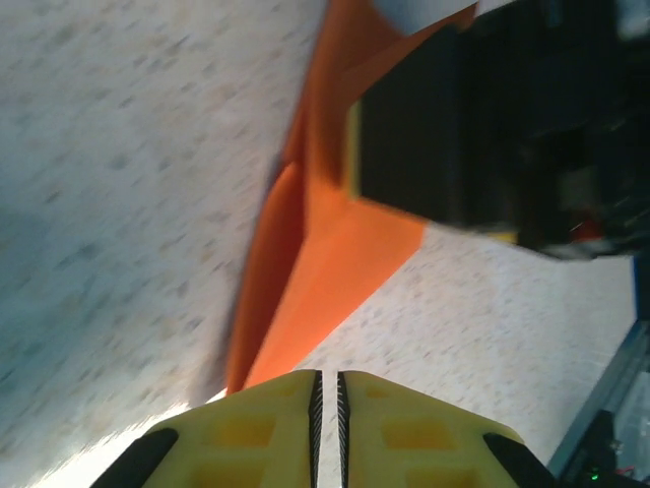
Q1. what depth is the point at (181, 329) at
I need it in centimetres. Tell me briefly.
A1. The depth of the point at (181, 329) is 12.5cm.

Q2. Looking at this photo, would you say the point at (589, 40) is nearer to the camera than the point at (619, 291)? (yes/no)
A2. Yes.

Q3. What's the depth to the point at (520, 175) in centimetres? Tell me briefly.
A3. From where the picture was taken, the point at (520, 175) is about 11.2cm away.

